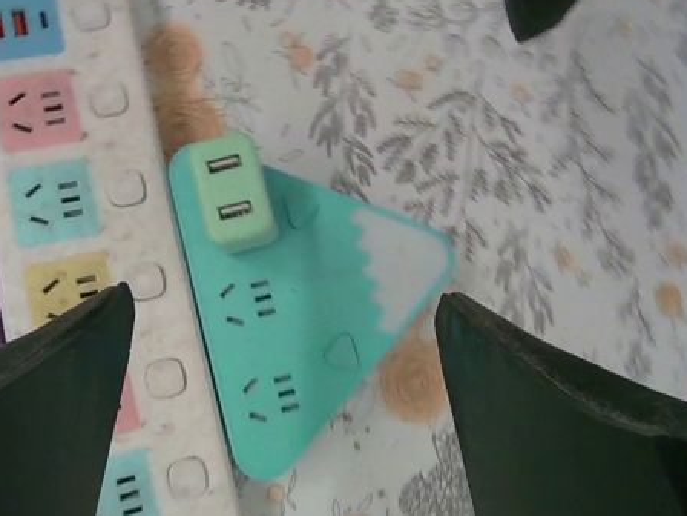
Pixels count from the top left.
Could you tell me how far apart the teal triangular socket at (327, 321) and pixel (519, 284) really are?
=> 0.126 meters
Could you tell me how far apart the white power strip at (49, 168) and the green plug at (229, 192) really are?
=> 0.090 meters
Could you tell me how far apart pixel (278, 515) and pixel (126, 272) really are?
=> 0.135 meters
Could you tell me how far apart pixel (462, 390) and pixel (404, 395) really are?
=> 0.188 meters
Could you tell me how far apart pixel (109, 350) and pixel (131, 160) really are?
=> 0.152 meters
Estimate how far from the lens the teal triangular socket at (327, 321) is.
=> 0.267 meters
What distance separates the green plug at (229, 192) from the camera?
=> 0.220 meters
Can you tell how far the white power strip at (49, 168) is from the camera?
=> 0.248 meters
